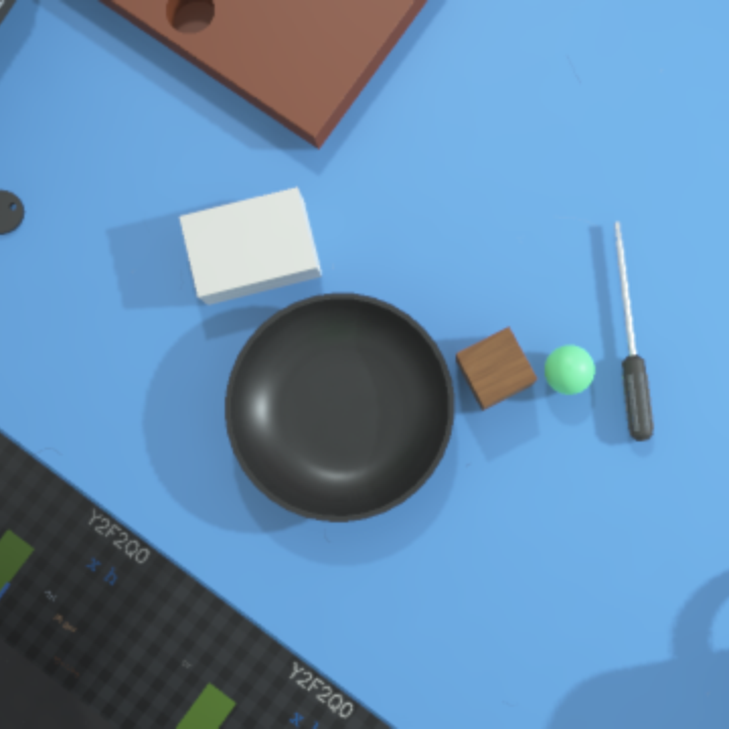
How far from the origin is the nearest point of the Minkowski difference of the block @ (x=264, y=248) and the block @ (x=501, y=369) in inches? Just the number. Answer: 3
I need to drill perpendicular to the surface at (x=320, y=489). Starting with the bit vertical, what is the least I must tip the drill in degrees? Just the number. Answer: 39
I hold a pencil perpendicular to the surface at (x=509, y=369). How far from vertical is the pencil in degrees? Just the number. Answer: 0
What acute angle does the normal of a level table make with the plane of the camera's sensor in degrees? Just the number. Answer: 82
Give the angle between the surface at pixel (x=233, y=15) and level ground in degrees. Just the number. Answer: 0
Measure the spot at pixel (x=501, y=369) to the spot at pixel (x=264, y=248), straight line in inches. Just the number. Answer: 5
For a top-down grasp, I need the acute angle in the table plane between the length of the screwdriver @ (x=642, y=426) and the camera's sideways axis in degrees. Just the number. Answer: 85
